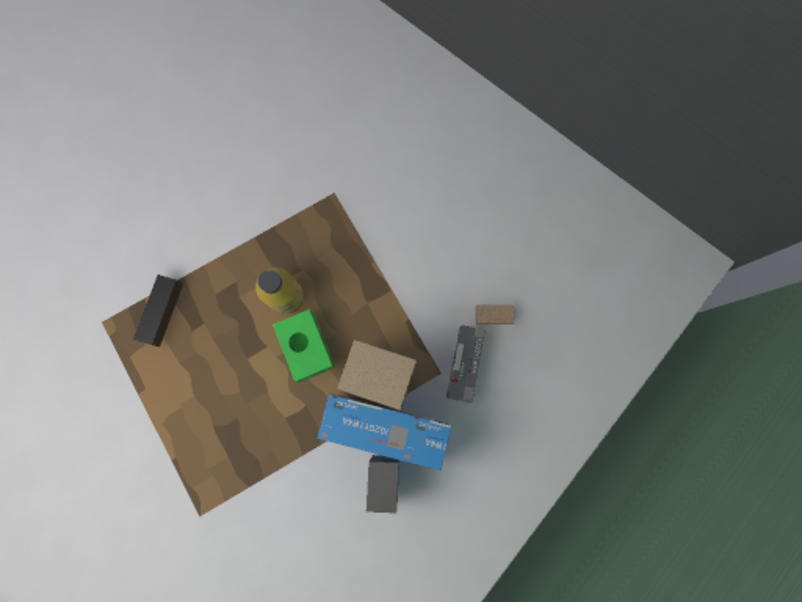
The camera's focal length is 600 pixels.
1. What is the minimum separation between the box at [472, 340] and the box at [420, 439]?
0.035 m
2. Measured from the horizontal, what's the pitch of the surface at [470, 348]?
0 deg
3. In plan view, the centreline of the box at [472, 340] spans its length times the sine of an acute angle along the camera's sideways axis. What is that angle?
14 deg
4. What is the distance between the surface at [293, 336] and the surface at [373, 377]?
0.204 m
